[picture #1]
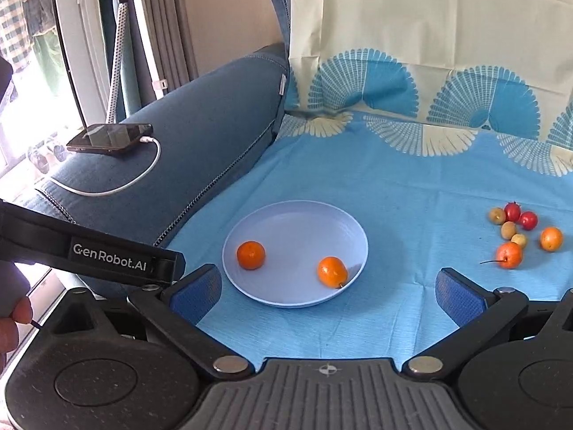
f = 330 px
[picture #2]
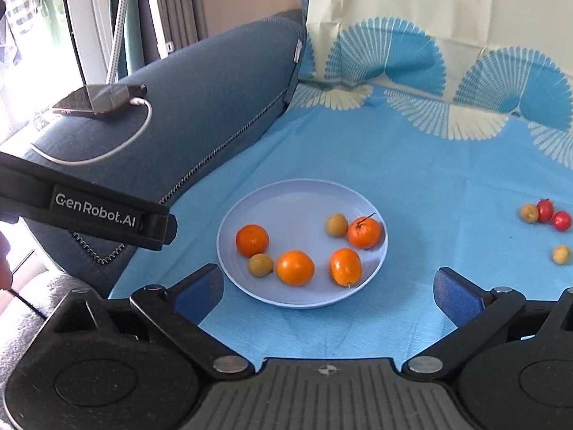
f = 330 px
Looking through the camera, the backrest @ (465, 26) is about 22.6 inches away.
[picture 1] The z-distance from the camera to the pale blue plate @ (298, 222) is 19.9 inches.
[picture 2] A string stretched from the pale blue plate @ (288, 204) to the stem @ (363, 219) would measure 4.2 inches.
